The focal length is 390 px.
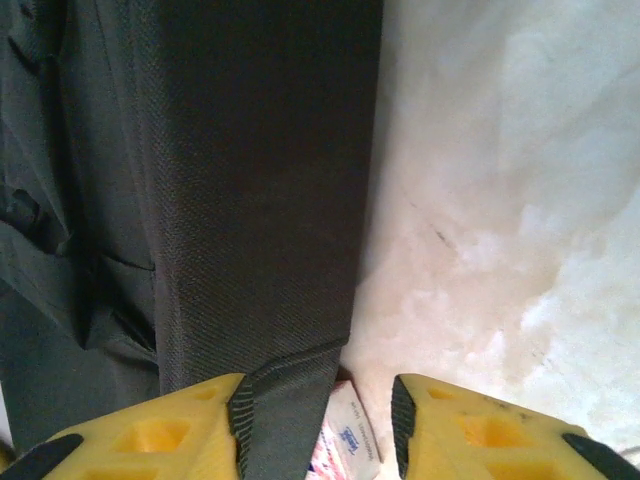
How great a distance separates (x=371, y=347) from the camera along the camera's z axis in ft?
0.67

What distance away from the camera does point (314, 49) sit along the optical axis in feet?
0.41

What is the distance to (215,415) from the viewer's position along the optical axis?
0.07 meters

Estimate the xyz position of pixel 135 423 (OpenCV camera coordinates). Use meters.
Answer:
(-0.033, 0.032, 0.069)

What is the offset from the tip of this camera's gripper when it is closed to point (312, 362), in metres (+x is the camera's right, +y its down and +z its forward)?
(-0.004, 0.013, 0.068)

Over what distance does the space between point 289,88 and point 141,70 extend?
0.144 feet

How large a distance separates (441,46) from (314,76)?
0.05m

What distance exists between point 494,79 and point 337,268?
0.285 ft

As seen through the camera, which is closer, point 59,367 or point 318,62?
point 318,62

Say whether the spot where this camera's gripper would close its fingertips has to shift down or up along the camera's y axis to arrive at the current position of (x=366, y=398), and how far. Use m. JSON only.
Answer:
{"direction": "down", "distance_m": 0.048}

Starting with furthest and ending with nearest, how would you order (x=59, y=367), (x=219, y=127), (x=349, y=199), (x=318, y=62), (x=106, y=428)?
1. (x=59, y=367)
2. (x=349, y=199)
3. (x=318, y=62)
4. (x=219, y=127)
5. (x=106, y=428)

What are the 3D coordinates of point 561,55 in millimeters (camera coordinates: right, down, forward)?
(73, -58, 118)

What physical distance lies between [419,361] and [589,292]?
0.260ft

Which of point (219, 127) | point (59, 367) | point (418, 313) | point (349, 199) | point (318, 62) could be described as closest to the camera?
point (219, 127)

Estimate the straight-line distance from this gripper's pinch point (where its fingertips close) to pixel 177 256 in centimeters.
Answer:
5.3

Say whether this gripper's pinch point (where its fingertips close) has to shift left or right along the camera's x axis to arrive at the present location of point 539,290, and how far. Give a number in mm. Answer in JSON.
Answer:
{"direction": "right", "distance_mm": 77}

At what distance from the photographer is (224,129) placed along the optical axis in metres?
0.11

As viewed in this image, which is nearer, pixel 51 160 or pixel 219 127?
pixel 219 127

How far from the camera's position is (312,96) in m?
0.13

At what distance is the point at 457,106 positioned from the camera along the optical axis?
0.14 meters

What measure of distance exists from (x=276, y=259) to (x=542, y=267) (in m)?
0.09

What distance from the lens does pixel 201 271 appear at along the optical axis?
0.373 ft

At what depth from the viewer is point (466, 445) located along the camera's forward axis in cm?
6.1

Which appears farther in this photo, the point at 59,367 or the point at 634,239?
the point at 59,367

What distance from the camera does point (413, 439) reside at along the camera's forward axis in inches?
2.93

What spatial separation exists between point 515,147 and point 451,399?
0.312ft

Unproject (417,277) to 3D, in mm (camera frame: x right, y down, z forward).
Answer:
(43, 15, 173)
